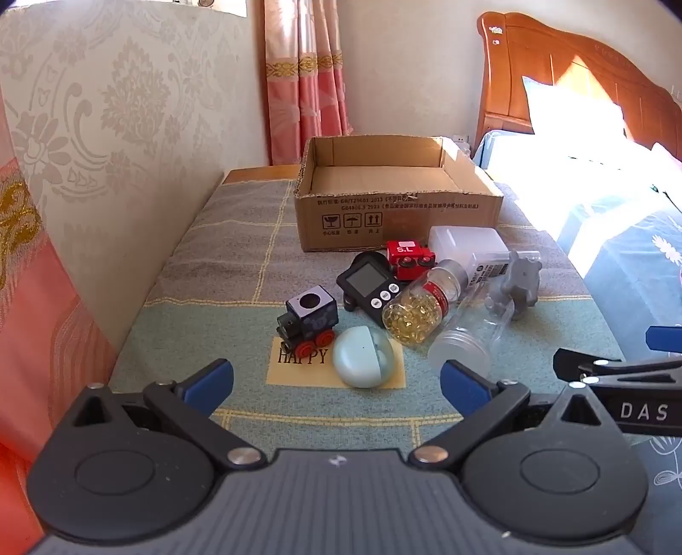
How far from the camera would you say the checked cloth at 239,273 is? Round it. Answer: Maybe 37 centimetres.
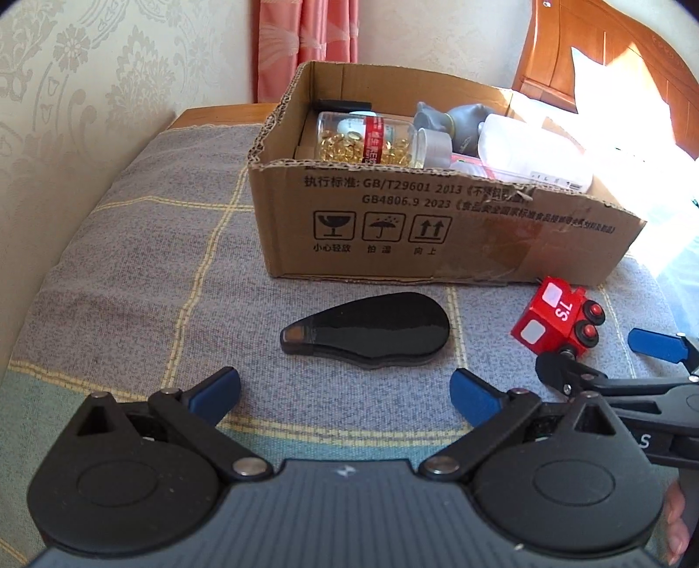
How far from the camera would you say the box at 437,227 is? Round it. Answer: Maybe 16 centimetres.
